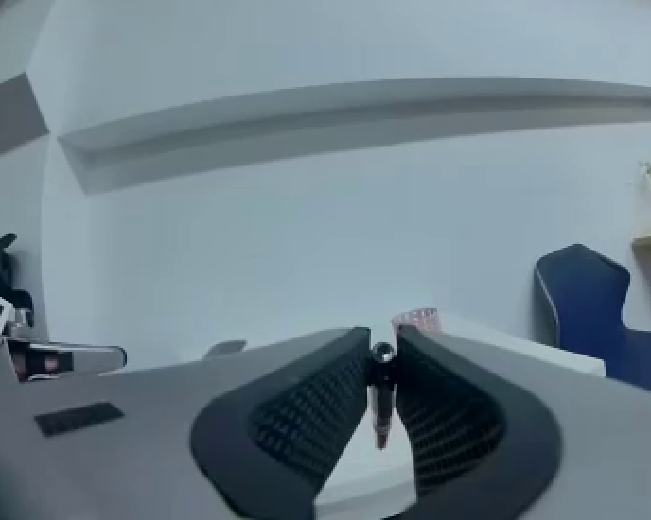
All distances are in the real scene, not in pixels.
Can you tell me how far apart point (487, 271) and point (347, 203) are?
0.546 meters

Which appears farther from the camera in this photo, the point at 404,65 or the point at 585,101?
the point at 585,101

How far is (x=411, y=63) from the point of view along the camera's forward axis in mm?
766

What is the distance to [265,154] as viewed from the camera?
0.926 m

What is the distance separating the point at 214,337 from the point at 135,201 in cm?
51.9

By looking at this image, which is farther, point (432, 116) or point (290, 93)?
point (432, 116)

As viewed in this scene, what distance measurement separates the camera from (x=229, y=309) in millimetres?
902

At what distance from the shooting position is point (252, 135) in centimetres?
93.0

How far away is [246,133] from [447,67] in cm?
74.3

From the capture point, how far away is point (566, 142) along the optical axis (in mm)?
938

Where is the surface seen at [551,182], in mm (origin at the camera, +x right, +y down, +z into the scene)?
(940, -288, 927)

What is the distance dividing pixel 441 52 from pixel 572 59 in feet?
2.439

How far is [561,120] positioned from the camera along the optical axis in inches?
37.20

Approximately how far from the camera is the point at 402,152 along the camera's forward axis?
36.55 inches

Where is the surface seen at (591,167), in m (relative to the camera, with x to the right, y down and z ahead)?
(1.243, -0.380, 0.932)

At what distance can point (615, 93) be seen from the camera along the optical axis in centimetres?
87.7
